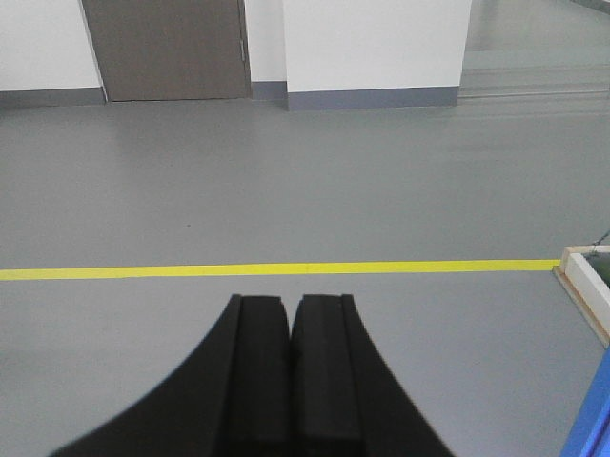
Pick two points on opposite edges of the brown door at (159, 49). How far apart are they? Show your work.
Real span ≈ 90.2 cm
Opposite edges: (94, 51), (247, 48)
Span in pixels = √((247 − 94)² + (51 − 48)²) = 153 px
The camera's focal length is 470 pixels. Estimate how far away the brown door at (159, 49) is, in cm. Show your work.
Distance = focal length × real span / span in pixels = 470 × 90.2 / 153 = 277.1 cm
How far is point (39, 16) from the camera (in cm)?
269.6
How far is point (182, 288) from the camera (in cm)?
144.9
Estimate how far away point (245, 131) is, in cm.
247.5
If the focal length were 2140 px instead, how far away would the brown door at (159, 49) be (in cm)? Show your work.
Distance = focal length × real span / span in pixels = 2140 × 90.2 / 153 = 1261.6 cm
